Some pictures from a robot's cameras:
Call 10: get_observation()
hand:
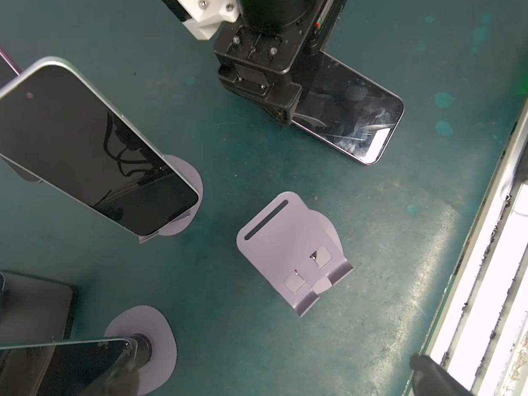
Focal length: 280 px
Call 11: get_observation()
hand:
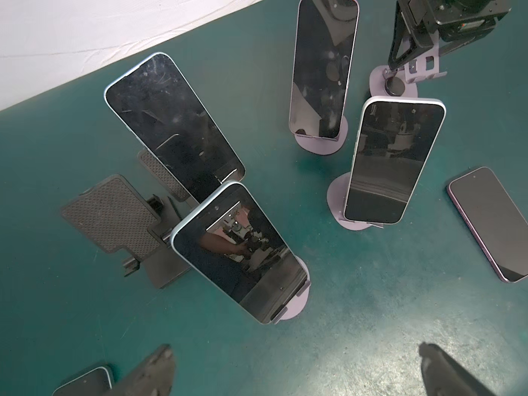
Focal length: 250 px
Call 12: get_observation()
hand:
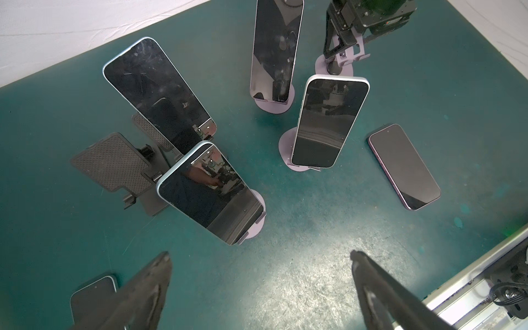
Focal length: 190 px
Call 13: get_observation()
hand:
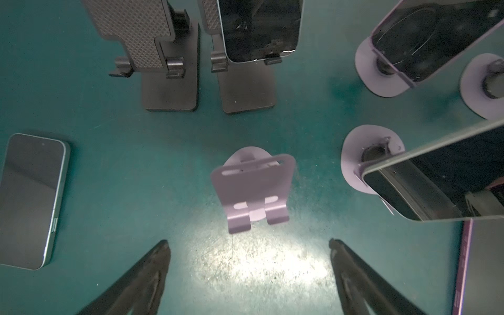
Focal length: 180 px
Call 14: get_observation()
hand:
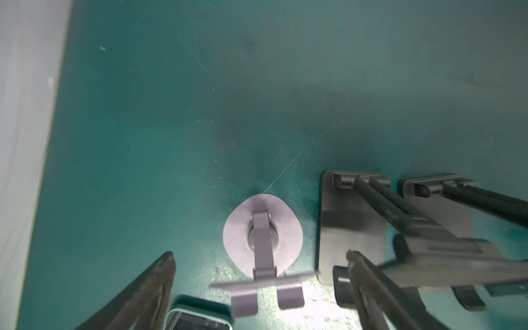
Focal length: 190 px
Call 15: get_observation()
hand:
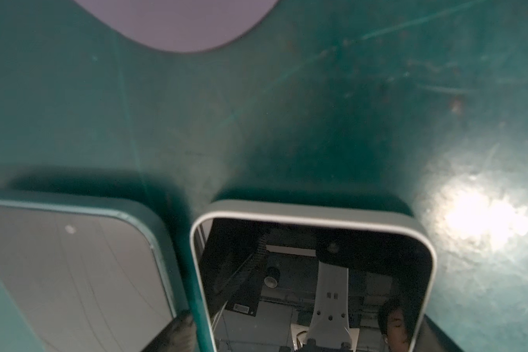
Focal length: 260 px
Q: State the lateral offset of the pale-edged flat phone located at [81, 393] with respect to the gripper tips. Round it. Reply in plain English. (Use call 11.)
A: Relative to the jaws, the side-to-side position of the pale-edged flat phone located at [81, 393] is 26 cm to the left.
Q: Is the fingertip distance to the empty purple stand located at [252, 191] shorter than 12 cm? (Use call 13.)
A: yes
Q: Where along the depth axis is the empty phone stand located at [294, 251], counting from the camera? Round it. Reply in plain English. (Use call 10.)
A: Along the camera's viewing axis, the empty phone stand located at [294, 251] is 21 cm out.
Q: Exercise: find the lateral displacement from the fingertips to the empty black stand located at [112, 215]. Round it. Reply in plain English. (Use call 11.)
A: The lateral offset of the empty black stand located at [112, 215] from the gripper fingertips is 19 cm to the left.
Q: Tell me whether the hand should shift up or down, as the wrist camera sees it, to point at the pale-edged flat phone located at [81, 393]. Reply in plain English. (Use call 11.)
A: In my own camera frame, to point at the pale-edged flat phone located at [81, 393] I have to go down.
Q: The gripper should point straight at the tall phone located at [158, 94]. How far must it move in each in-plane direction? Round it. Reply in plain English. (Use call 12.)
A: For the TCP to aim directly at the tall phone located at [158, 94], the required in-plane correction is 13 cm to the left and 5 cm up.
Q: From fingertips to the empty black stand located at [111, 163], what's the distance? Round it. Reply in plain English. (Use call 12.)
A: Straight-line range from the fingertips to the empty black stand located at [111, 163]: 26 cm.
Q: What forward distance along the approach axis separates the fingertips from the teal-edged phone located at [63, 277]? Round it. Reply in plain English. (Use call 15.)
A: The teal-edged phone located at [63, 277] lies ahead of the gripper tips, along the gripper axis, by 1 cm.
